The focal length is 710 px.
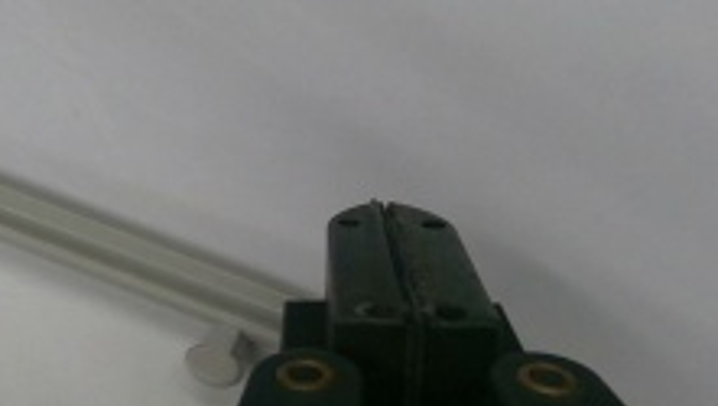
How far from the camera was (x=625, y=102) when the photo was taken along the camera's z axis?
0.507 feet

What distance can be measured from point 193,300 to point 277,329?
1.8cm

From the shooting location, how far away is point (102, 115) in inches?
5.64

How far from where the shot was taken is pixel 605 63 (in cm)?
15.7

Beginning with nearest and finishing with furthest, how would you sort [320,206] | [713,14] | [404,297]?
[404,297]
[320,206]
[713,14]

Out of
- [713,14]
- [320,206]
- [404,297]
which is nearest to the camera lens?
[404,297]

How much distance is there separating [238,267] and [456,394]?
0.067 metres

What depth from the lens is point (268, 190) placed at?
14.2 cm

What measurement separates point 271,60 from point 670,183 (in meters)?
0.087

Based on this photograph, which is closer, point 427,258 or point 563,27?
point 427,258

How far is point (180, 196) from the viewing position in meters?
0.140

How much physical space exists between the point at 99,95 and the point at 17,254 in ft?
0.120

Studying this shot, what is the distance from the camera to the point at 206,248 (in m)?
0.137

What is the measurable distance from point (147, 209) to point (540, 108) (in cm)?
8.4

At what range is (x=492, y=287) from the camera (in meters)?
0.140

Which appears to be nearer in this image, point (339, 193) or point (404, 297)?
point (404, 297)

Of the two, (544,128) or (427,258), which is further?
(544,128)

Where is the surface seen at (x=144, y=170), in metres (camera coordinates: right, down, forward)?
(-0.043, -0.007, 0.140)

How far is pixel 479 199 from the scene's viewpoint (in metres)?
0.145

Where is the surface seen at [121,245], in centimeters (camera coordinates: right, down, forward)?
(-4.6, 0.8, 13.6)

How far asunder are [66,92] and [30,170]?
18mm

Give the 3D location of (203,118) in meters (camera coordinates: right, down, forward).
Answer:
(-0.032, -0.018, 0.145)

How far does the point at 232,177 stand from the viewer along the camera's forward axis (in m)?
0.142
